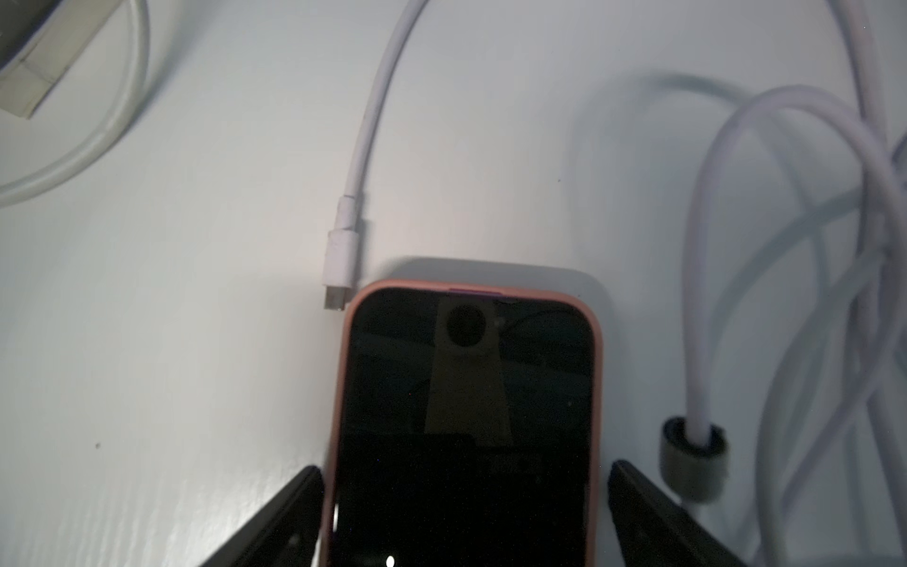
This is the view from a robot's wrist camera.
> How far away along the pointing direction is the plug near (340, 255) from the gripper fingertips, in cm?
3.4 centimetres
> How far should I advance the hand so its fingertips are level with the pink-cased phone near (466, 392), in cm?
0.7 centimetres
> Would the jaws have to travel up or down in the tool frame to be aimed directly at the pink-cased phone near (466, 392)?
up
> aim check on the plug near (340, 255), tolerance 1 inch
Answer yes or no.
no
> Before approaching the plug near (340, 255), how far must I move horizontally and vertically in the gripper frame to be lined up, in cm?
3.8 centimetres left and 5.2 centimetres up
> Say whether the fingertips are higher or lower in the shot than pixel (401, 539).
higher
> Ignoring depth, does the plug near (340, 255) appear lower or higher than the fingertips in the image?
higher
